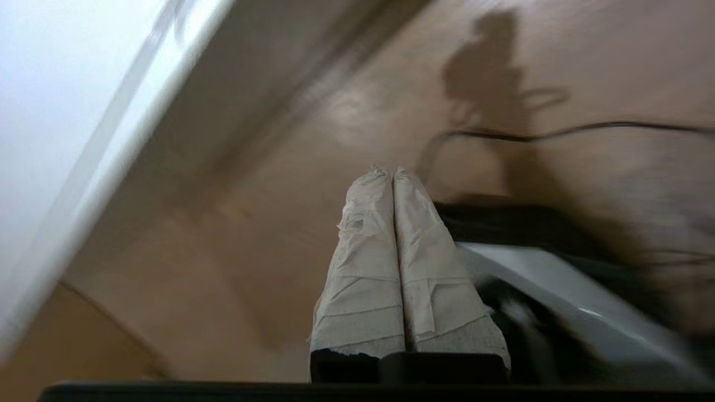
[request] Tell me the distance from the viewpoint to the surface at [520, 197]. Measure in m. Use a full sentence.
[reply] From the lens, the surface at [520, 197] is about 0.812 metres away.
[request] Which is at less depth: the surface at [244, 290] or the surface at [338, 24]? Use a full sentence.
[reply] Of the surface at [244, 290] and the surface at [338, 24], the shallower in depth is the surface at [338, 24].
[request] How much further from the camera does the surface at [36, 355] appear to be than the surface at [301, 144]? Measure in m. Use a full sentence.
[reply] Depth-wise, the surface at [36, 355] exceeds the surface at [301, 144] by 0.649 metres.
